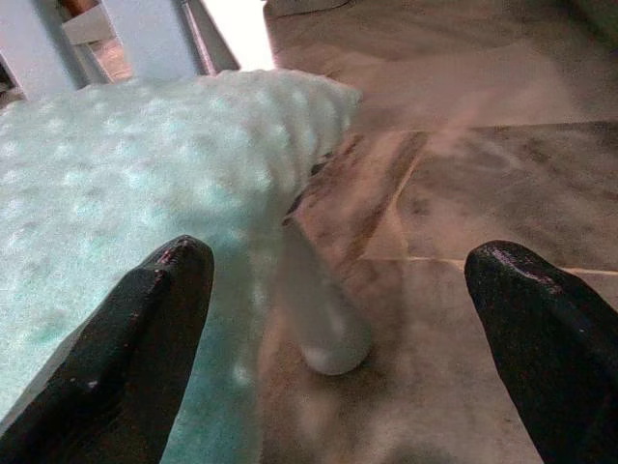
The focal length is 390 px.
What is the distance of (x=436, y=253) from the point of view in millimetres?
552

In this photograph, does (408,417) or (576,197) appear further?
(576,197)

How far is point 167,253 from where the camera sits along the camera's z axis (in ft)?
0.277

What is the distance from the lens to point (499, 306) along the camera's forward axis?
0.288 ft

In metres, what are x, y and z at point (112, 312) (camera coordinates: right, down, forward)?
(-0.033, 0.014, 0.066)

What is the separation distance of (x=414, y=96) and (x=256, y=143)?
2.501 feet

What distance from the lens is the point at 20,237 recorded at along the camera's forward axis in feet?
0.451

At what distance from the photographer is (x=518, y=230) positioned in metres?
0.543

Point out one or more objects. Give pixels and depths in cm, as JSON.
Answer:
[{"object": "marble floor", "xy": [463, 193], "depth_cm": 61.6}]

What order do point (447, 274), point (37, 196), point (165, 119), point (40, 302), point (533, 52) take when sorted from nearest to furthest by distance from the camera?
1. point (40, 302)
2. point (37, 196)
3. point (165, 119)
4. point (447, 274)
5. point (533, 52)

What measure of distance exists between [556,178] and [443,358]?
336 mm

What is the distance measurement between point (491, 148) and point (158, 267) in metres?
0.712

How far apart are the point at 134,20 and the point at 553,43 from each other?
0.933 metres

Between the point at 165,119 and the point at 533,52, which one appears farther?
the point at 533,52

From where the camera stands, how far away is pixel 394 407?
43.5 centimetres

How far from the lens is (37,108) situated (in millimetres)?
239

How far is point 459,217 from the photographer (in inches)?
22.98

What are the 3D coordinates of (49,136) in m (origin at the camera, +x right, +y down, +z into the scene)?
(-0.137, -0.048, 0.206)
